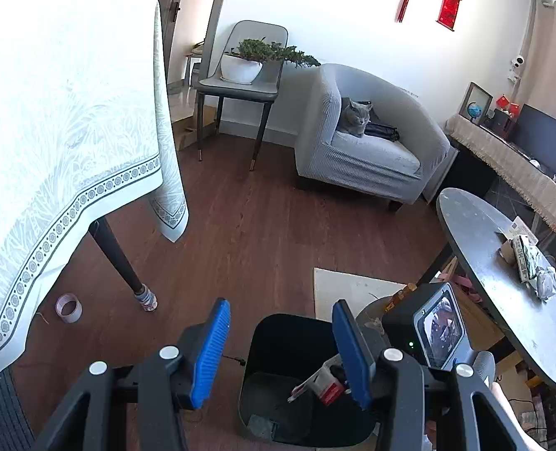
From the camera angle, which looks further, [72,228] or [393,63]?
[393,63]

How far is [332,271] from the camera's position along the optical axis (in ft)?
2.975

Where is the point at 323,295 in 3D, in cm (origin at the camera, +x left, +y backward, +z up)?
(-15.0, -81.6, -23.3)

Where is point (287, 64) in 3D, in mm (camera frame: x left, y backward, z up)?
(-53, -1345, 999)

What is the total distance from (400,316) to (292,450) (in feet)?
1.764

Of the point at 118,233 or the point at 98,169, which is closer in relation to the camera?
the point at 98,169

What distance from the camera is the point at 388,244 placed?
3.695 ft

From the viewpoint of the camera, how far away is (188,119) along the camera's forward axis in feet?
5.142

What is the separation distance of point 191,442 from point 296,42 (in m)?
1.879

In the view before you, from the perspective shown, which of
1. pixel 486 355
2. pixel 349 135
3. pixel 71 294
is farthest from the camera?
pixel 349 135

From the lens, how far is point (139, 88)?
25.2 centimetres

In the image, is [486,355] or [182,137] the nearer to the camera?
[486,355]

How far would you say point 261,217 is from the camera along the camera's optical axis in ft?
3.488

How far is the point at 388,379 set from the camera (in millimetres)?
61

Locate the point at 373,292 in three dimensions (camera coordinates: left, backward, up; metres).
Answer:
(-0.352, -0.870, -0.244)

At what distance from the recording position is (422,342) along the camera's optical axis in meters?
0.141

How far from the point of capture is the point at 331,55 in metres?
1.313

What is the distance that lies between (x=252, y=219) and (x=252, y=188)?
23.5 cm

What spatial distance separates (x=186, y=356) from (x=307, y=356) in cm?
50.1

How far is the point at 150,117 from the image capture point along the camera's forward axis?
289mm

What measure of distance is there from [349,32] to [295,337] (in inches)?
65.31

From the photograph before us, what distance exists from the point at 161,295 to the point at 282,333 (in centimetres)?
42.3

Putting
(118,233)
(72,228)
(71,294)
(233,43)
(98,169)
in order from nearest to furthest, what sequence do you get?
(72,228), (98,169), (71,294), (118,233), (233,43)
